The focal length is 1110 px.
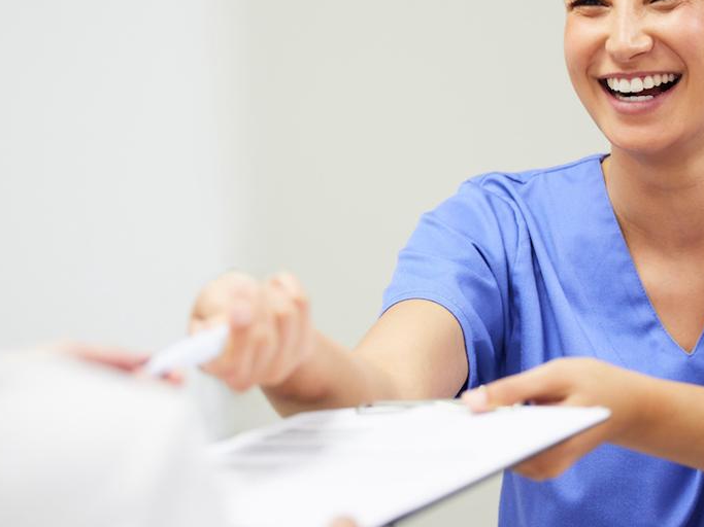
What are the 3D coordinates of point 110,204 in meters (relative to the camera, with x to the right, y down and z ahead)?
(-0.39, -0.10, 1.79)

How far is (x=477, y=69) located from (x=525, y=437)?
52.4 inches

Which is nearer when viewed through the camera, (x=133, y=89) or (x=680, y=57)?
(x=680, y=57)

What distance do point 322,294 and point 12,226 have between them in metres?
0.51

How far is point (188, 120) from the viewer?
5.86ft

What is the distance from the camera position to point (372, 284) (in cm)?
186

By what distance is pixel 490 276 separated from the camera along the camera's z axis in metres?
1.14

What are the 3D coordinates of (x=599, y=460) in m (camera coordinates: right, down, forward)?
(0.24, 0.19, 1.08)

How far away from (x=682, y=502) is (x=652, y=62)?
440 mm

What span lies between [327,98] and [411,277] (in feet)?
2.62

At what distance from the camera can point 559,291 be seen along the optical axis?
3.80 feet

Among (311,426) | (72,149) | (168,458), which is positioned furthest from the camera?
(72,149)

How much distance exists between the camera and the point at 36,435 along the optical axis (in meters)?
0.38

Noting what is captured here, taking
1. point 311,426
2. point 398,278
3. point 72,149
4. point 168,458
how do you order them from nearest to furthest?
1. point 168,458
2. point 311,426
3. point 398,278
4. point 72,149

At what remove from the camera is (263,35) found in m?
1.80

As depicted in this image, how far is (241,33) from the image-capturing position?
1.80m

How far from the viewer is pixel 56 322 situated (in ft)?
5.89

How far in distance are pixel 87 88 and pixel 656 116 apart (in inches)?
39.2

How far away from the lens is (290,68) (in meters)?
1.82

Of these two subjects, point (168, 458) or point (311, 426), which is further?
point (311, 426)

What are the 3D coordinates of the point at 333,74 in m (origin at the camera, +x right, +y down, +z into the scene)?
(-0.03, -0.32, 1.83)

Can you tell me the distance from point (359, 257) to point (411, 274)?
0.75m
